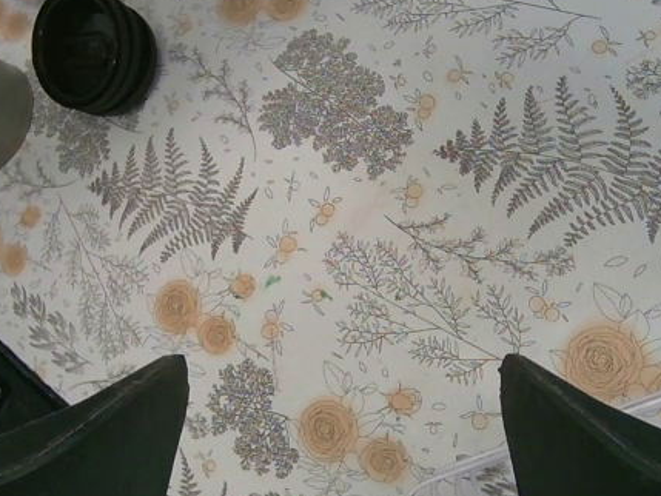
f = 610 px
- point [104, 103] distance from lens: 18.7 inches.
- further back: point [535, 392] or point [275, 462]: Point [275, 462].
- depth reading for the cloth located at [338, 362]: 15.4 inches.
